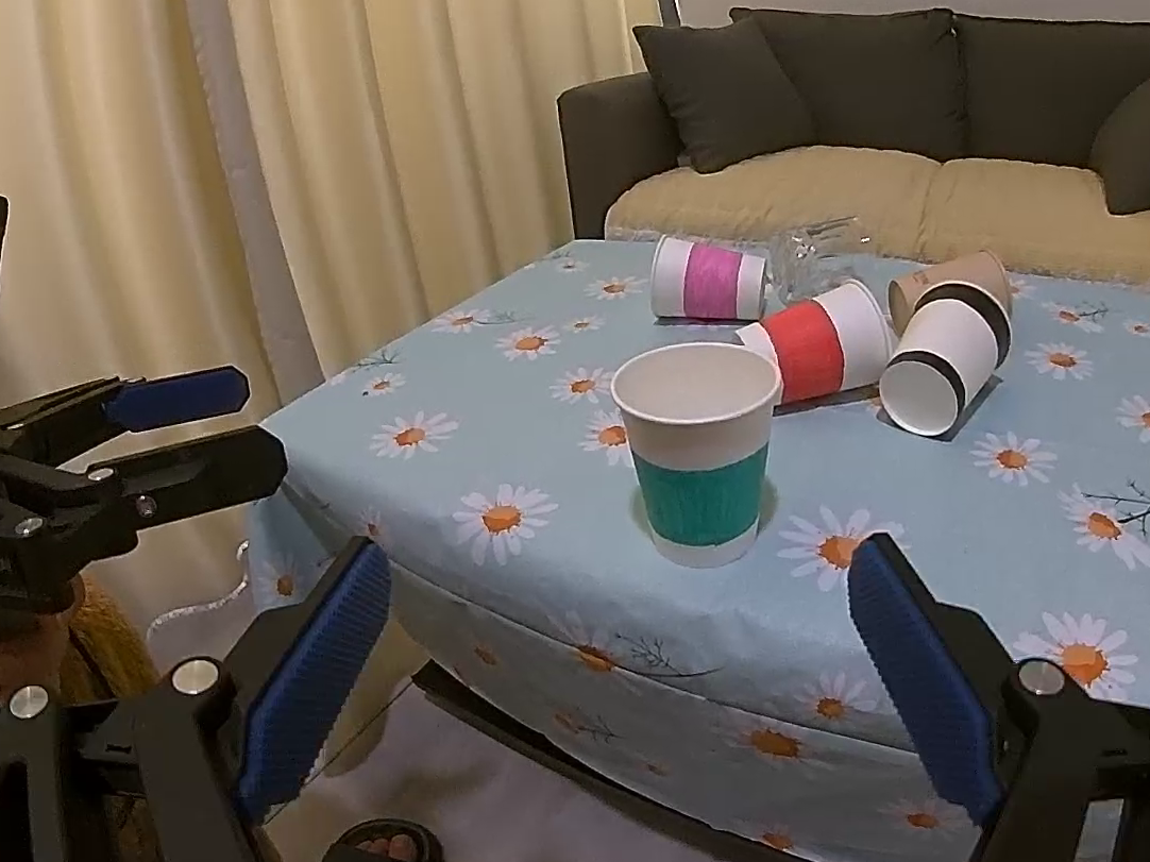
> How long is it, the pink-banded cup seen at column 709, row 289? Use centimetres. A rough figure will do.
Best guess, 10 cm.
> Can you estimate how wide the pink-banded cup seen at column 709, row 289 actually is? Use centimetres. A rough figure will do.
Somewhere near 7 cm.
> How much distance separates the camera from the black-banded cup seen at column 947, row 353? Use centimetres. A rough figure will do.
It's 35 cm away.
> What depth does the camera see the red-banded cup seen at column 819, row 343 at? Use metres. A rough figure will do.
The camera is 0.39 m from the red-banded cup seen at column 819, row 343.
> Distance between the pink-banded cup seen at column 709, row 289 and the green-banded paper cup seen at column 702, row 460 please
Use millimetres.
It comes to 286 mm.
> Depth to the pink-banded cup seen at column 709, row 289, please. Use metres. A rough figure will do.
Depth: 0.53 m.
